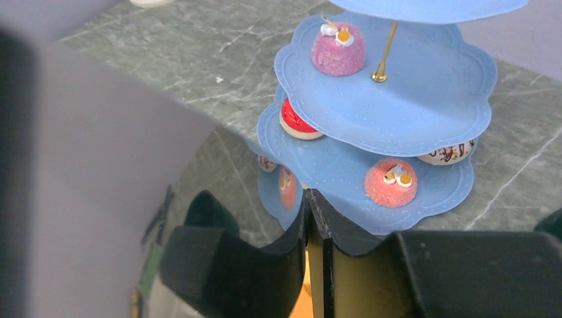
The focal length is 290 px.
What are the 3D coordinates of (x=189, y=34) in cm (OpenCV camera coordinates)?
(-17.0, -21.7, 50.4)

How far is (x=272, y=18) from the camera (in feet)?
1.681

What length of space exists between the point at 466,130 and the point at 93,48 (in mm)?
582

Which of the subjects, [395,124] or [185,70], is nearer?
[395,124]

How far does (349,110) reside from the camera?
0.873 ft

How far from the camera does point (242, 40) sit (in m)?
0.487

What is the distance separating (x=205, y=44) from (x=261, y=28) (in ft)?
0.327

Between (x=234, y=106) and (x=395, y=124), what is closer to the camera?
(x=395, y=124)

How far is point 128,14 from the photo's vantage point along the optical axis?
1.795ft

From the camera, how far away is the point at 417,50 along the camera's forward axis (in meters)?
0.298

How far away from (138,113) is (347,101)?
12.31 inches

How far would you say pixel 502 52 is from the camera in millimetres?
422

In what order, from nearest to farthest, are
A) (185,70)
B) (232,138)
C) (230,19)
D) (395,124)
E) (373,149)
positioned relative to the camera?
(373,149) < (395,124) < (232,138) < (185,70) < (230,19)

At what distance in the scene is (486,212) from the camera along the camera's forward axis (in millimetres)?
313

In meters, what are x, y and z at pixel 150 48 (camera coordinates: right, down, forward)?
(-0.234, -0.188, 0.492)

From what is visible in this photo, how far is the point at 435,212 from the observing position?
0.298 m

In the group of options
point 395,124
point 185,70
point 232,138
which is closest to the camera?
point 395,124

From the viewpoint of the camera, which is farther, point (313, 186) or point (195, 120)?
point (195, 120)

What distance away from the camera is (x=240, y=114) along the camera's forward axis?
404 mm

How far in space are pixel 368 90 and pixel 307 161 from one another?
0.381ft

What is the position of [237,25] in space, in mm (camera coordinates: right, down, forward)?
(-86, -235, 508)

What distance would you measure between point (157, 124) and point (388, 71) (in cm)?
31.2

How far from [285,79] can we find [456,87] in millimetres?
162
